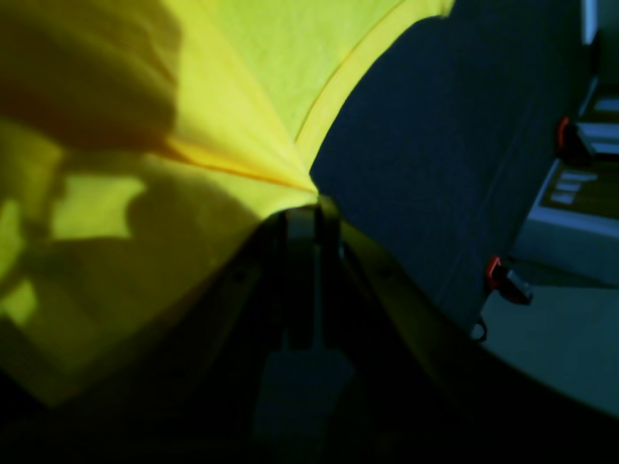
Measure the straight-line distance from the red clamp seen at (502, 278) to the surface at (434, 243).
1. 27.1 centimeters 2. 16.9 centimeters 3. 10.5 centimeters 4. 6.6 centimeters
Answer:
2
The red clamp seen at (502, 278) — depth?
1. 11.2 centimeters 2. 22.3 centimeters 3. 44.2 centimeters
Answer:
3
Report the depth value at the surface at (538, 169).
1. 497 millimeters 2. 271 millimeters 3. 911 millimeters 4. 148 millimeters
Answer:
1
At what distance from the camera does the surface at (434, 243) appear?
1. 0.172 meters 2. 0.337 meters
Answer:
2
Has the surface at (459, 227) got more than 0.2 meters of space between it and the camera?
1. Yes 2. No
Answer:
1
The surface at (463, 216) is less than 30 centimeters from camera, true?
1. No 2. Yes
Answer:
1
